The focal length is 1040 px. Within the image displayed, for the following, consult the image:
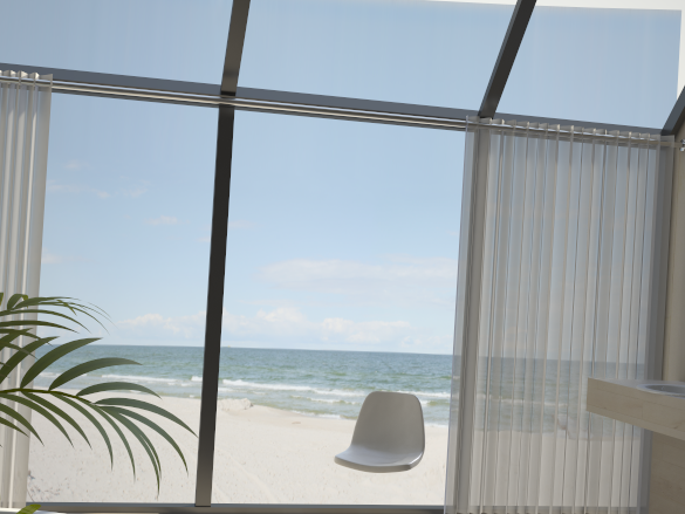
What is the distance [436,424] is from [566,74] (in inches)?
222

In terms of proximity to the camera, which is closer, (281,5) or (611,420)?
(611,420)

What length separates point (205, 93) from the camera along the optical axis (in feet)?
17.0

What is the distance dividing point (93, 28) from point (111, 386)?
14265 mm

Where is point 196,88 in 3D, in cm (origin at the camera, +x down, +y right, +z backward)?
(-84, -73, -520)

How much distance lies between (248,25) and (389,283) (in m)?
4.42

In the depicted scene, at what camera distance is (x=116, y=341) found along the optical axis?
15120mm

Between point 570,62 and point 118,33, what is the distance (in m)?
6.72

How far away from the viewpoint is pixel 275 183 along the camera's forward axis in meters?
15.6

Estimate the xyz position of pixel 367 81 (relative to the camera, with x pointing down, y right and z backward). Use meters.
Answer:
(-2.66, 0.37, -15.73)

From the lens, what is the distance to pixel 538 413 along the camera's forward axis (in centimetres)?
547

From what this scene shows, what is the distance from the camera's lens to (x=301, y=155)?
51.3 feet

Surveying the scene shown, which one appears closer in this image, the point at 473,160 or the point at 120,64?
the point at 473,160

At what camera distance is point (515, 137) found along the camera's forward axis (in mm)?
5490

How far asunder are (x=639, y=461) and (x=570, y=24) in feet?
36.9

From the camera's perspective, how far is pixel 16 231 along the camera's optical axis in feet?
16.1

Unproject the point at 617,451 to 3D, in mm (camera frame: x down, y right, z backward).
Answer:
(1050, 1487, -5577)

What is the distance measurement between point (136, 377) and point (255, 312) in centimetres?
199

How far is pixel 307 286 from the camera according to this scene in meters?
15.6

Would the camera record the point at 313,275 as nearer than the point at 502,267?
No

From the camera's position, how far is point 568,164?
18.0ft
